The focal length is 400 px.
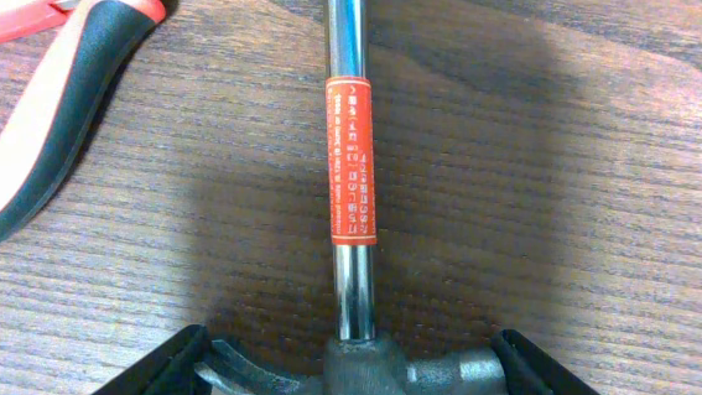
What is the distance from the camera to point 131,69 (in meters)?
0.099

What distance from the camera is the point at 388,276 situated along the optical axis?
0.322 ft

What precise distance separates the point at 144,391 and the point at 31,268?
0.062m

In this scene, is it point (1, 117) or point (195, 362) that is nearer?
point (195, 362)

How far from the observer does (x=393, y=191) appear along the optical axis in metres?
0.098

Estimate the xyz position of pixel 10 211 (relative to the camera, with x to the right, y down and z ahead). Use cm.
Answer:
(-7.6, 0.3, 9.0)

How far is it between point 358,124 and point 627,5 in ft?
0.241

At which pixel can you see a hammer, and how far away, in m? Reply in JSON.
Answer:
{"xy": [353, 160], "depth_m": 0.084}

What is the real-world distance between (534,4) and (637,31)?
2.6 cm

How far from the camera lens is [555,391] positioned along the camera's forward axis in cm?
6.3

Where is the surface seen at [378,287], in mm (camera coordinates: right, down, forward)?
(7, 22, 98)

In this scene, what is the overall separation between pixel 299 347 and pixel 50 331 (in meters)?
0.063

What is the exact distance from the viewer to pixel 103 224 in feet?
0.326

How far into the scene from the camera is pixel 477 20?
0.098 meters

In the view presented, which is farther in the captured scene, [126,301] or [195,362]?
[126,301]

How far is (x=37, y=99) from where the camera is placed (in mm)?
87

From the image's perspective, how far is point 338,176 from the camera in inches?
3.34
